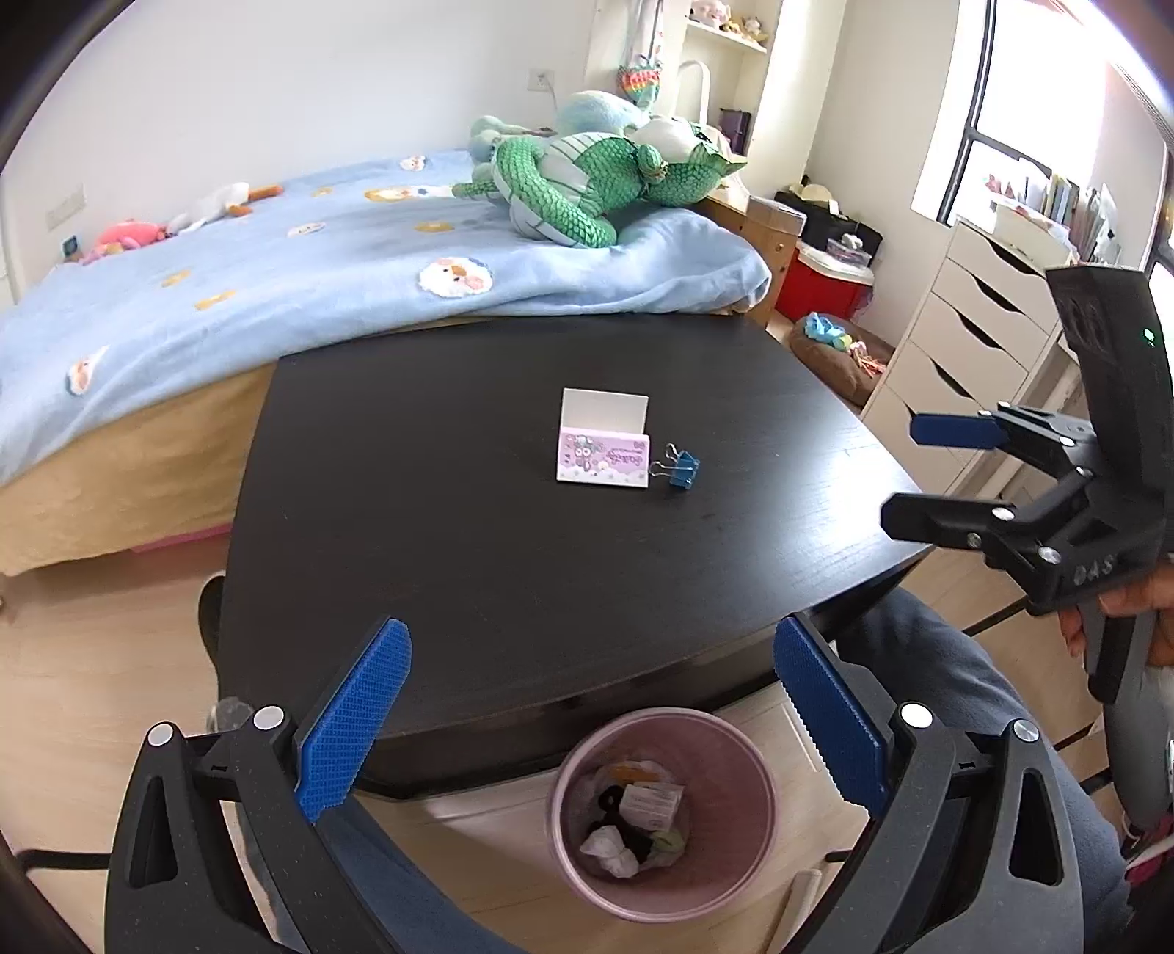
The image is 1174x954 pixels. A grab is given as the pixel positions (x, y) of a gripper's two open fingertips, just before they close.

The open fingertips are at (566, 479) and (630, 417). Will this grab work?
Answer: No

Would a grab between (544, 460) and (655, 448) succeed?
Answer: Yes

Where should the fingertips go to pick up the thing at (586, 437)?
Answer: [[543, 443], [659, 451]]

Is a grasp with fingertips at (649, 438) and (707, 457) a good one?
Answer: No

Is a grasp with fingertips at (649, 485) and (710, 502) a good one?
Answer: No

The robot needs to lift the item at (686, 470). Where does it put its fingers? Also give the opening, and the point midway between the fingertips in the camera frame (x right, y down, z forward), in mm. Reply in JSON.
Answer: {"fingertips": [[652, 468], [710, 484]], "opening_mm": 44, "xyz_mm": [64, -16, 323]}

